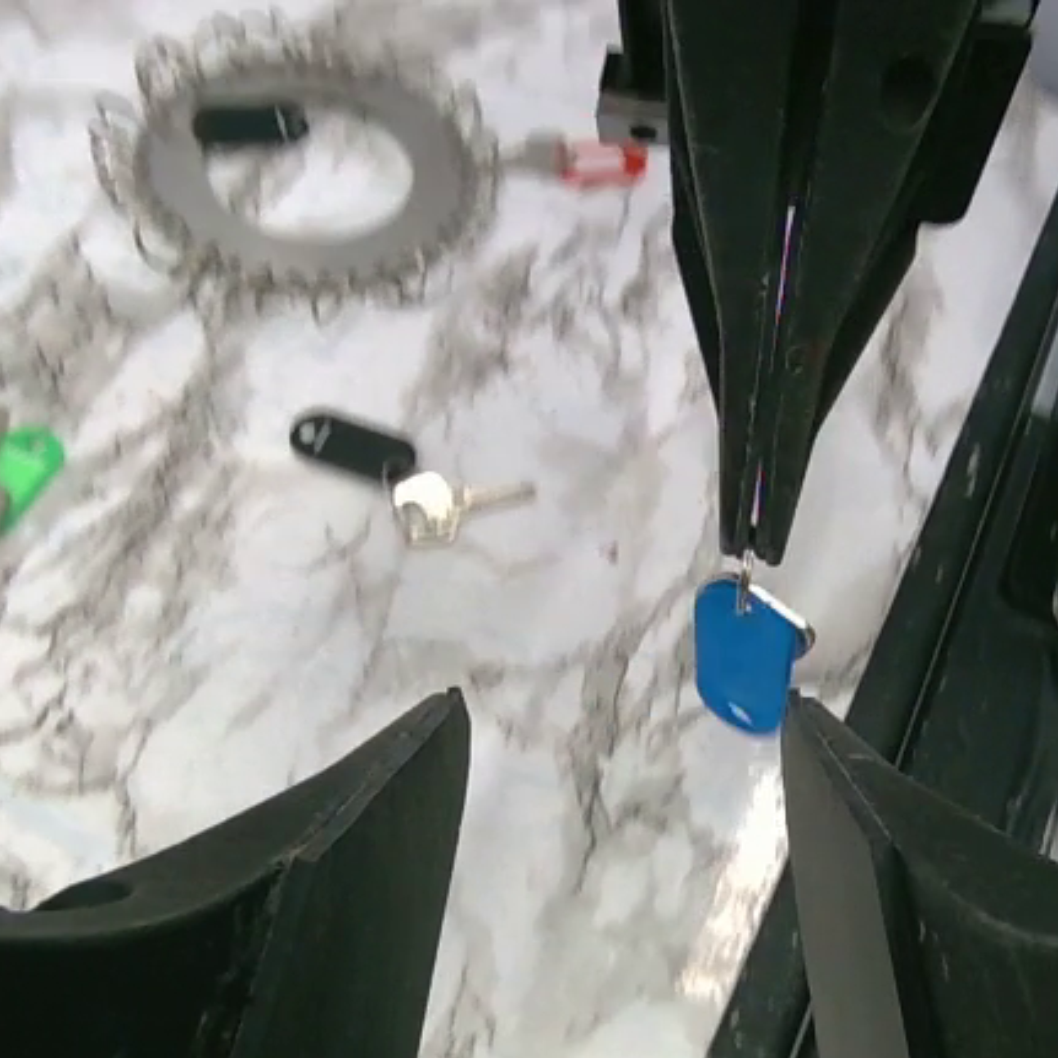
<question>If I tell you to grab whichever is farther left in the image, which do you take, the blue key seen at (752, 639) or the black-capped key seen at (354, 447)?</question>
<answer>the black-capped key</answer>
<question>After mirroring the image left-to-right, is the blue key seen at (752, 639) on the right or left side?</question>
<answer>left</answer>
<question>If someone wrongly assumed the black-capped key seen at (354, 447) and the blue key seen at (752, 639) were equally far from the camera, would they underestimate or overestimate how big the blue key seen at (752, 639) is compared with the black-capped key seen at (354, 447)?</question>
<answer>overestimate</answer>
